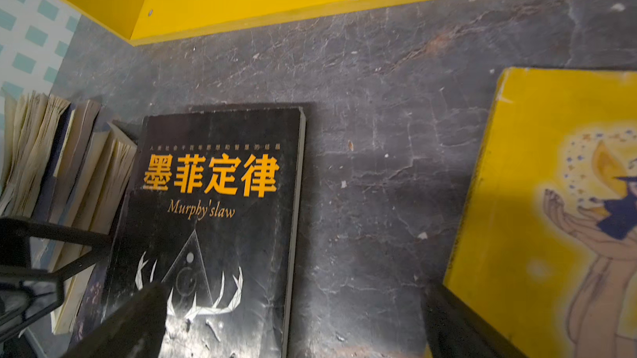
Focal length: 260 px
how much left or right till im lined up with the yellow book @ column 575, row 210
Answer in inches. 4.6 inches right
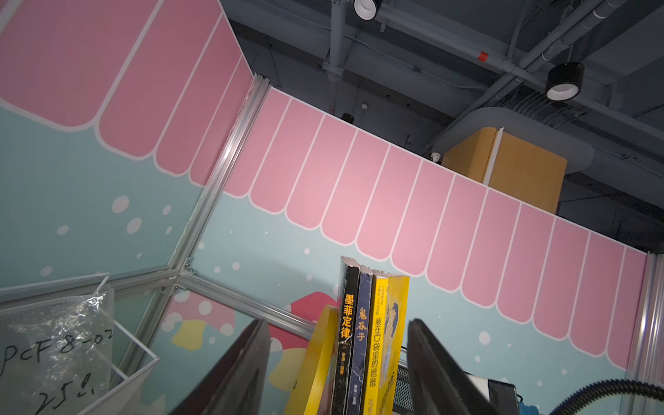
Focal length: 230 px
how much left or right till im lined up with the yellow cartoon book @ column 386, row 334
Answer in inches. 2.1 inches right
